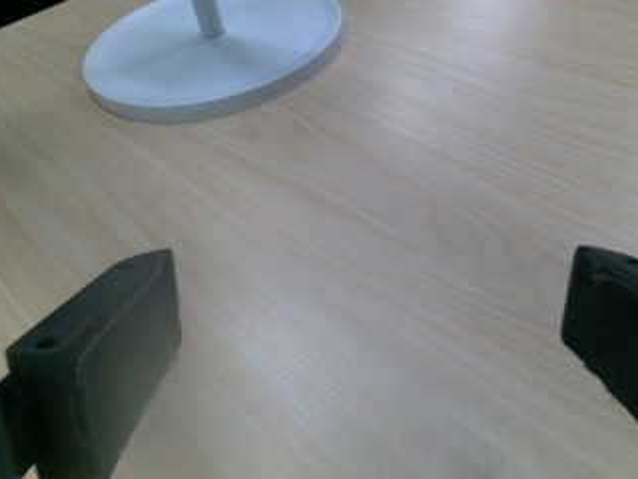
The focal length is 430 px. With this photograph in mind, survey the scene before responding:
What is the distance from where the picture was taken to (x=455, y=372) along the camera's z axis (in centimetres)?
15.7

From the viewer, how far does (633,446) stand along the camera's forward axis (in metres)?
0.134

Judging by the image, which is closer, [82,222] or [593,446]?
[593,446]

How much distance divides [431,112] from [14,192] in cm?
25.6

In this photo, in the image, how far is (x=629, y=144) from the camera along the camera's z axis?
0.218 meters

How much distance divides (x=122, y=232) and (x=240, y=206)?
0.063 m

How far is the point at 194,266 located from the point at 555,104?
220 millimetres

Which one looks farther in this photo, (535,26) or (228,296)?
(535,26)

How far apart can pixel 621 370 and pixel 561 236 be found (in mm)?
124

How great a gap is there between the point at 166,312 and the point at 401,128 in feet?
0.653

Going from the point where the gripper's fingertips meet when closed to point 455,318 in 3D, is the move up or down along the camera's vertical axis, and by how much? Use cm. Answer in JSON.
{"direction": "down", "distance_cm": 2.5}

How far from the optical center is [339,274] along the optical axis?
0.192 metres

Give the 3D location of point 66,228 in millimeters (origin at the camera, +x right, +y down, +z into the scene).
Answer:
(-136, -6, 237)

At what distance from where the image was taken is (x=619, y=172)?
0.207 m

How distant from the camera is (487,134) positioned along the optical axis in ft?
0.780

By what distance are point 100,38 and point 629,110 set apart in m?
0.394

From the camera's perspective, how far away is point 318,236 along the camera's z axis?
20.8cm

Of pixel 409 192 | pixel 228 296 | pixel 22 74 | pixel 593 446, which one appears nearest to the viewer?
pixel 593 446

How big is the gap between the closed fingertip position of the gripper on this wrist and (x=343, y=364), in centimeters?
6.8

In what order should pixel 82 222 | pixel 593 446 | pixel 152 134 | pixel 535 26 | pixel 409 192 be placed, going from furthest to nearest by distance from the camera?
pixel 535 26
pixel 152 134
pixel 82 222
pixel 409 192
pixel 593 446

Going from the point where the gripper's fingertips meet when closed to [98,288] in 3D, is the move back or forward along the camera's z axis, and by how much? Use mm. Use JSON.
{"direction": "back", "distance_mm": 35}

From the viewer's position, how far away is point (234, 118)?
0.928ft

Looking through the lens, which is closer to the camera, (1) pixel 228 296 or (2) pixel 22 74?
(1) pixel 228 296

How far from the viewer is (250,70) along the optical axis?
0.300 metres

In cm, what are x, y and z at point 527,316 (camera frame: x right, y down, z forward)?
(8.2, 3.0, 16.7)

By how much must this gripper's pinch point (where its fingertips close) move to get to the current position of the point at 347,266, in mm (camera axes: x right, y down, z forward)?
(1, 6, 82)

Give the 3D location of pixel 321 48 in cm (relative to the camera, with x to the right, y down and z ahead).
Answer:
(0.2, -13.4, 30.5)
